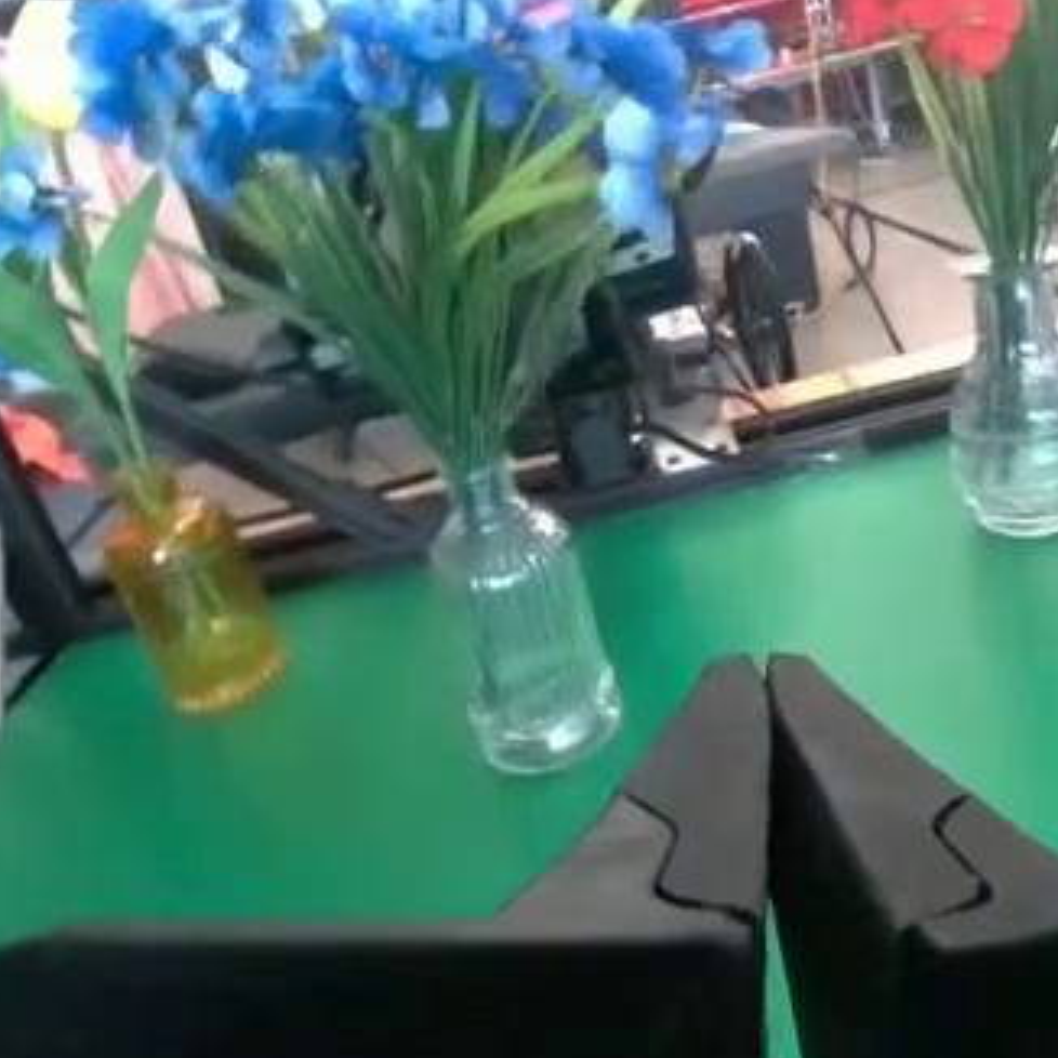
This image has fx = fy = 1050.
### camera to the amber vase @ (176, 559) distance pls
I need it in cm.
Roughly 51.4 cm.

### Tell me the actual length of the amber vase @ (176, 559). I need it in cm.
Roughly 12.7 cm.

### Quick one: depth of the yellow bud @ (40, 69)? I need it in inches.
Roughly 15.2 in.

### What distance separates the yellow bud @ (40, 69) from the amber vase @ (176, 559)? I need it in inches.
Roughly 8.9 in.

